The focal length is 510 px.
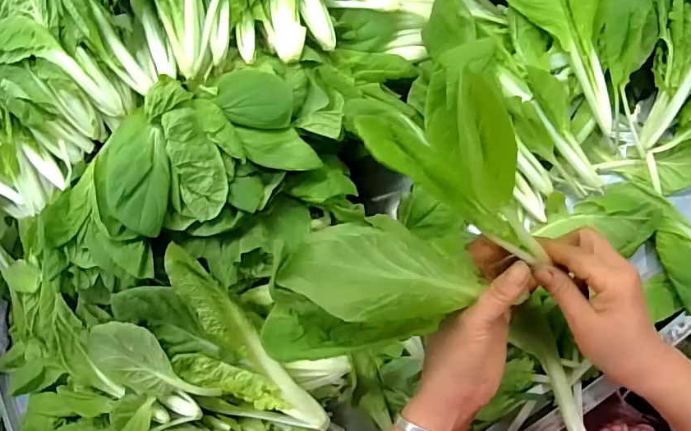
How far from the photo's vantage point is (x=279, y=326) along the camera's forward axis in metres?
0.328

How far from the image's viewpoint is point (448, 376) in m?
0.329

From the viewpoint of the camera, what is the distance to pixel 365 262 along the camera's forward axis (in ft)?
1.076

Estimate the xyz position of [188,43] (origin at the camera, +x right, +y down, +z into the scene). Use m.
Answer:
(-0.142, -0.149, 0.411)

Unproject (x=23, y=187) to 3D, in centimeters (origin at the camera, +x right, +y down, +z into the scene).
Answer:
(-33.1, -3.3, 43.7)

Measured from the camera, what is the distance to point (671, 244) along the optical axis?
1.277 ft

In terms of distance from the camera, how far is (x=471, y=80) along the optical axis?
0.845 feet

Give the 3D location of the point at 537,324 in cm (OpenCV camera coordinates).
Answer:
(16.3, 9.4, 40.2)

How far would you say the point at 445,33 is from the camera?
425 millimetres

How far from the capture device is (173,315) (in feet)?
1.335

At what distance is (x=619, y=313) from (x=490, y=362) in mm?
99

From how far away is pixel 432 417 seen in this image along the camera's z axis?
331mm

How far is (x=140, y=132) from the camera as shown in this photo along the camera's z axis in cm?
41.5
